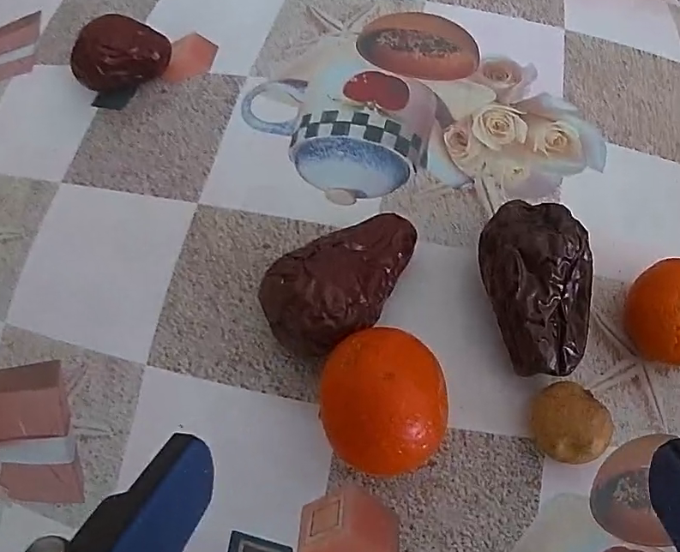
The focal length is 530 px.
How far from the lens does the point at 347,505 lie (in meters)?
0.147

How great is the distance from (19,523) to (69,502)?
25 mm

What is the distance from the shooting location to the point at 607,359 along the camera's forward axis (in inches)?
6.35

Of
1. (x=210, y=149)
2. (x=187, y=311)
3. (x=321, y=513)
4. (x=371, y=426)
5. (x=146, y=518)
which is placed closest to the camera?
(x=146, y=518)

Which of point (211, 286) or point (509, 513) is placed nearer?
point (509, 513)

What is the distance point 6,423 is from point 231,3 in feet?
0.672

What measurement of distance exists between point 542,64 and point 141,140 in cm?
17.4

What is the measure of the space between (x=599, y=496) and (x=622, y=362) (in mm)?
48

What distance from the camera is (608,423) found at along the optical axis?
5.25 inches

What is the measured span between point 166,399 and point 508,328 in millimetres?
110

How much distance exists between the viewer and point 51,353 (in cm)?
16.8

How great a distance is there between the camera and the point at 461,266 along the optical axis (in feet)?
0.576

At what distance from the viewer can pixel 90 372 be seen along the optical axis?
0.542 feet

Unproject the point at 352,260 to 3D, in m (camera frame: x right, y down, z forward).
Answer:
(0.004, -0.004, 0.149)

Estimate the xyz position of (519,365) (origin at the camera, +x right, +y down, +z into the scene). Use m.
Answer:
(0.053, 0.027, 0.150)

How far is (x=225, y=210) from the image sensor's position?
0.614ft

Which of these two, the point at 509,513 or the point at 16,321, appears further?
the point at 16,321

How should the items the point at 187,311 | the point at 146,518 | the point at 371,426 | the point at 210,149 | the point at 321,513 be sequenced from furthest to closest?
1. the point at 210,149
2. the point at 187,311
3. the point at 321,513
4. the point at 371,426
5. the point at 146,518

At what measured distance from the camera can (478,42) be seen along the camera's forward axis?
21.2 centimetres

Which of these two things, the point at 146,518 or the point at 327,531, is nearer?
the point at 146,518

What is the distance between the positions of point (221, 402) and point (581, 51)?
8.32 inches

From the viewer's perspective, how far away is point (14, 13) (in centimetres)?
23.9

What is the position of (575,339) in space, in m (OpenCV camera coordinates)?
(0.071, 0.020, 0.148)
